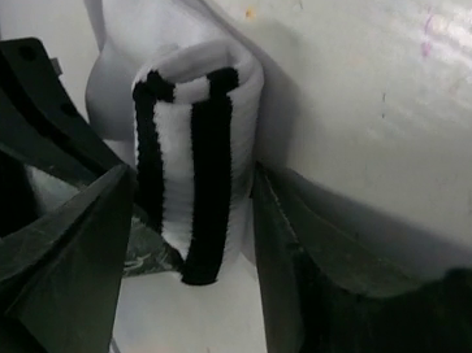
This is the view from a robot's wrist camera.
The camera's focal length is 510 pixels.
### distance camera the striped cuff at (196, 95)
12.5 centimeters

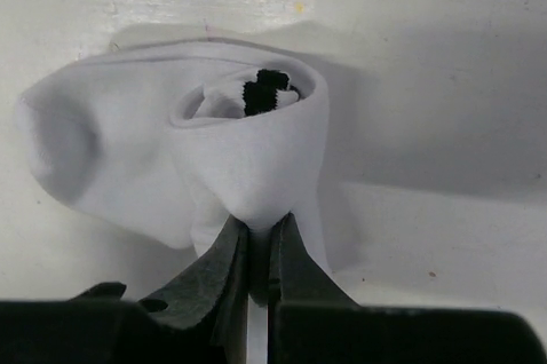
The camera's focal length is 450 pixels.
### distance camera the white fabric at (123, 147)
17.0 centimeters

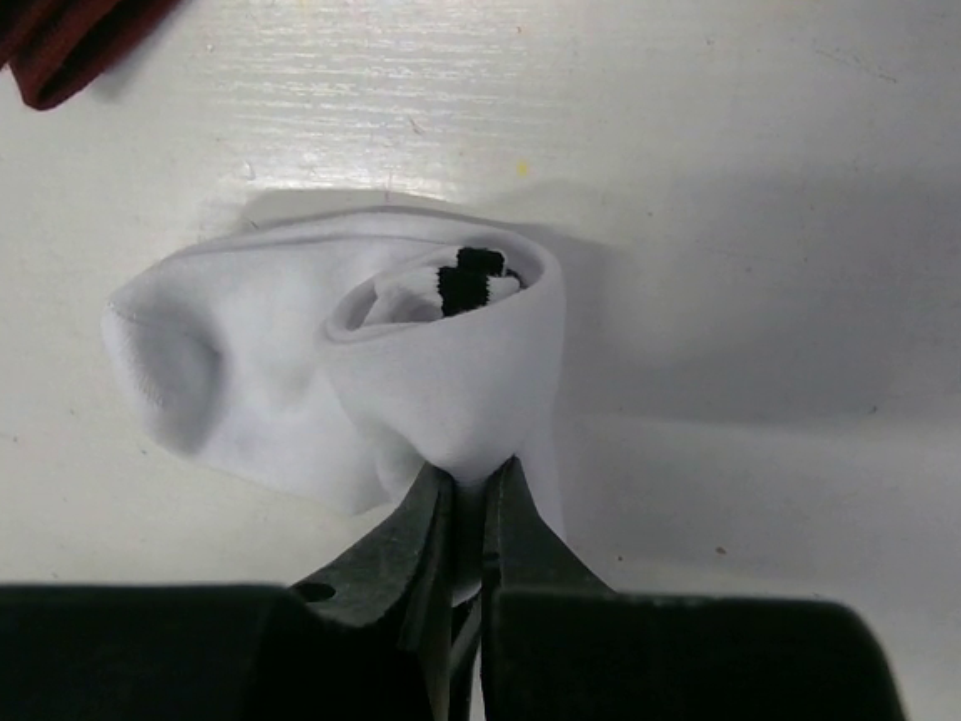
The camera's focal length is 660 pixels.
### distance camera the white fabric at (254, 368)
17.0 centimeters

